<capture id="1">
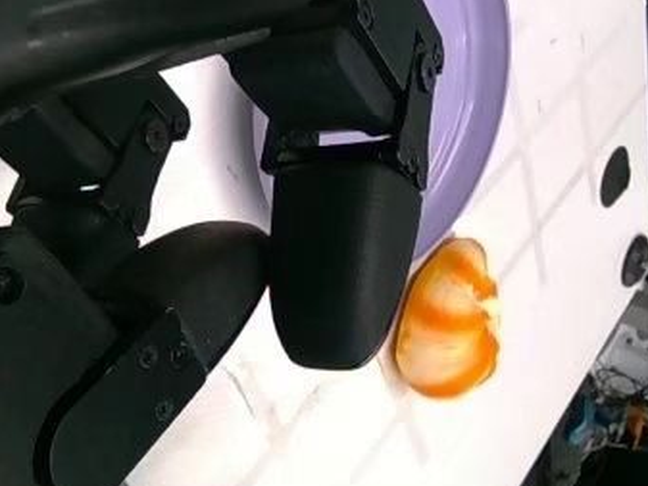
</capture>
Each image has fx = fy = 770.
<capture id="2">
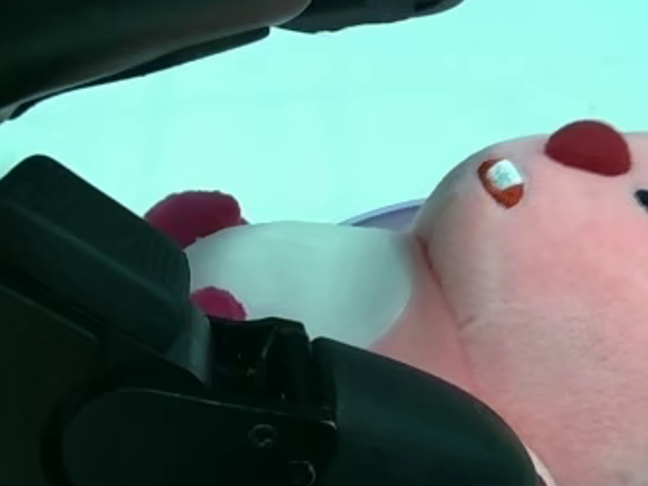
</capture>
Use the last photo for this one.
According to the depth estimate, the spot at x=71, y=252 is 9.0 cm from the camera.
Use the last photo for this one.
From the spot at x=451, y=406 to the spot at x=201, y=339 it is 3.8 cm.
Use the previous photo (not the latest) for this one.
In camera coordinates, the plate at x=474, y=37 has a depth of 44.6 cm.
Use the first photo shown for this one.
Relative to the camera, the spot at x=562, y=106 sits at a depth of 58.3 cm.
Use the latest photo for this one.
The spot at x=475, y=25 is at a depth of 44.5 cm.
